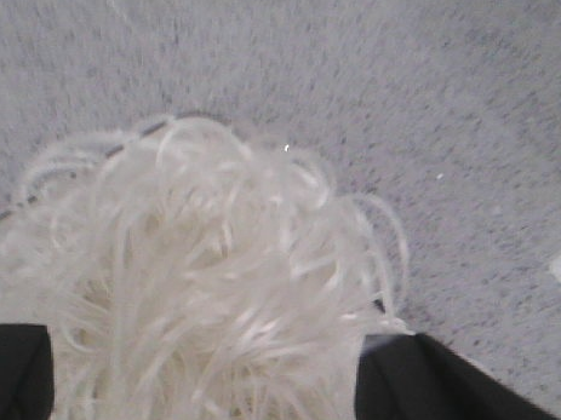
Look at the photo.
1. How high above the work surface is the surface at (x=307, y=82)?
roughly 0.0 inches
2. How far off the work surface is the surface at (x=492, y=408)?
roughly 6.9 inches
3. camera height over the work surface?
roughly 9.8 inches
